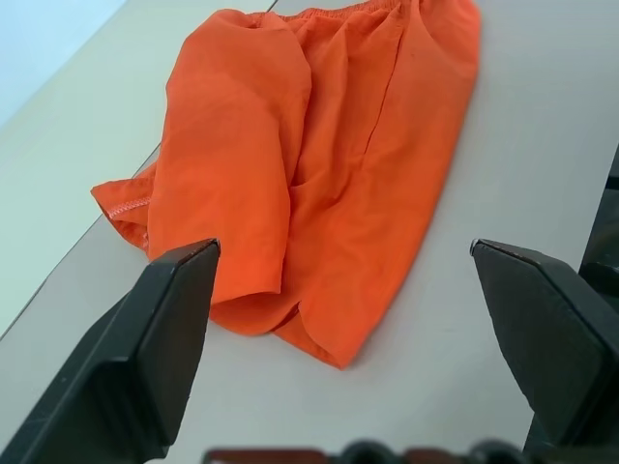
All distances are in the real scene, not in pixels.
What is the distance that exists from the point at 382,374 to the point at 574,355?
14.2 cm

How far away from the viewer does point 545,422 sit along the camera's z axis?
72mm

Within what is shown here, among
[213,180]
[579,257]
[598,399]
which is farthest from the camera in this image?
[213,180]

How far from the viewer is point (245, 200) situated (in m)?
0.25

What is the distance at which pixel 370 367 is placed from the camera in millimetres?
200

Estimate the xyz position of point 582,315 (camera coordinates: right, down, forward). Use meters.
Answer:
(0.046, 0.014, 0.064)

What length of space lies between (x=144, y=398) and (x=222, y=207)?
196 millimetres

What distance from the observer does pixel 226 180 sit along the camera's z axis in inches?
10.20

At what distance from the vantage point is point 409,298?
21.1 cm

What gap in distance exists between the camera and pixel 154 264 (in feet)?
0.25

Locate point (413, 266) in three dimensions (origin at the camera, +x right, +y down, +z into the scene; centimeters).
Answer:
(6.0, 2.0, 22.0)

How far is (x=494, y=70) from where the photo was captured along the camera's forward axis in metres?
0.28

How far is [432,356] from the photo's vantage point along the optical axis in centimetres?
19.1

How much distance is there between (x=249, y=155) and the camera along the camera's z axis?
0.882 ft

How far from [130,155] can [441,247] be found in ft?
1.12

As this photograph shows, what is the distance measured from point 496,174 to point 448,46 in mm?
116

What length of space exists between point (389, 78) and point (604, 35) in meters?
0.14

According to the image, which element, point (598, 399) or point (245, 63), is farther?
point (245, 63)

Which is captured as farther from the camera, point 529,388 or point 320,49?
point 320,49

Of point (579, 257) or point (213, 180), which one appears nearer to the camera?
point (579, 257)

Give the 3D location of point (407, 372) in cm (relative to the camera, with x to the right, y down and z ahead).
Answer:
(5.0, 7.1, 19.1)

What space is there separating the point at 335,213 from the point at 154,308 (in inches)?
7.78

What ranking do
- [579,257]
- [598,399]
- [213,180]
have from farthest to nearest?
[213,180] > [579,257] > [598,399]
